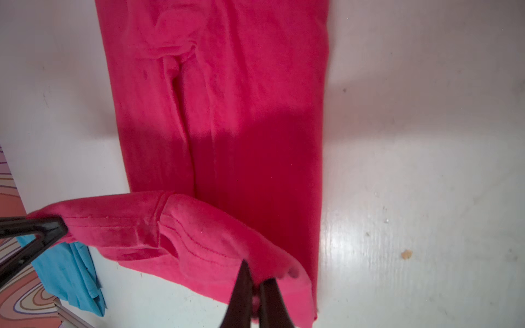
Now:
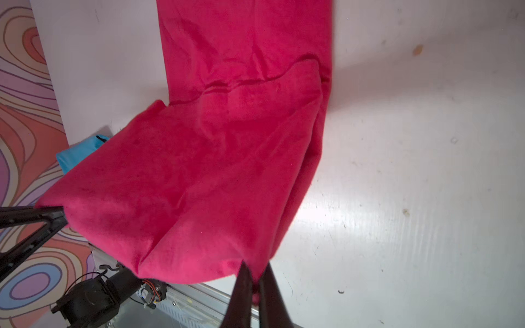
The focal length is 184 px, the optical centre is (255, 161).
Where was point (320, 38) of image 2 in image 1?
[297, 208]
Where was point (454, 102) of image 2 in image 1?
[450, 318]
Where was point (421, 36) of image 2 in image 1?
[412, 241]
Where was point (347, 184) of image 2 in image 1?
out of view
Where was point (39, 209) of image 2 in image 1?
moved
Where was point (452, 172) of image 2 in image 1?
out of view
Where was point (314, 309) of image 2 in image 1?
out of view
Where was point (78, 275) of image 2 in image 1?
out of view
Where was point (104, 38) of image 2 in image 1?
[55, 123]
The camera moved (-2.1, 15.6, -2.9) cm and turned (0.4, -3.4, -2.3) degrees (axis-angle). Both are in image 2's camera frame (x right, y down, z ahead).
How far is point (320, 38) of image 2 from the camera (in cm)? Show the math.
In image 1: (297, 208)
Lens distortion: small, but non-square pixels can throw off triangulation
Estimated depth ≈ 18.3 cm
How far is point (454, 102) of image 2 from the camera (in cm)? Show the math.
In image 1: (450, 318)
Lens distortion: small, but non-square pixels can throw off triangulation
Estimated depth ≈ 15.0 cm
